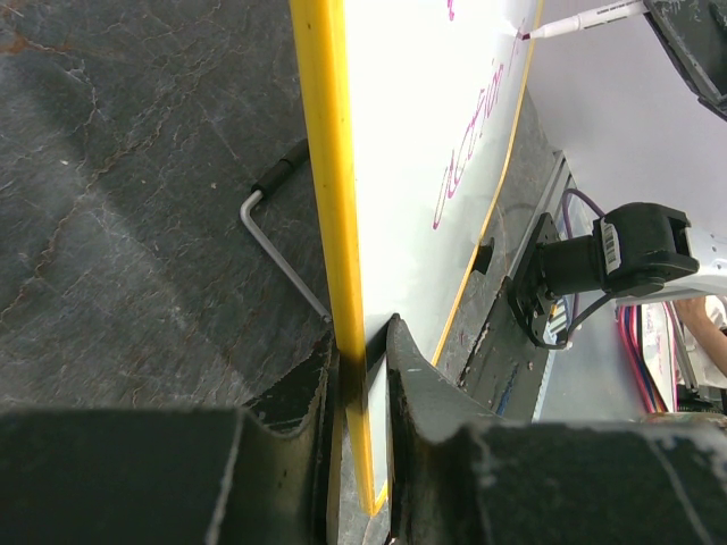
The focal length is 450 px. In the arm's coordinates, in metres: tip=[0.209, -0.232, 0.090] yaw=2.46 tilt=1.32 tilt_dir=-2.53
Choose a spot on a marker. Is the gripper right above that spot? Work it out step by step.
Marker: at (576, 23)
Going straight down, the gripper lands at: (230, 358)
Offset right in the picture ≈ 0.142 m
Offset up in the picture ≈ 0.212 m
Picture right, in the arm's axes = (cos(yaw), sin(yaw)) = (cos(2.46), sin(2.46)) = (-0.777, 0.630)
Picture up, in the arm's axes = (-sin(yaw), cos(yaw)) = (-0.630, -0.777)
Move = offset right × picture right + offset up × picture up = 0.142 × (-0.777, 0.630) + 0.212 × (-0.630, -0.777) = (-0.244, -0.075) m
New position = tip + move = (0.209, -0.232) + (-0.244, -0.075) = (-0.035, -0.307) m
Distance to move = √((-0.244)² + (-0.075)²) = 0.255 m
Lined up (within 0.02 m)? 0.255 ≥ 0.02, so no
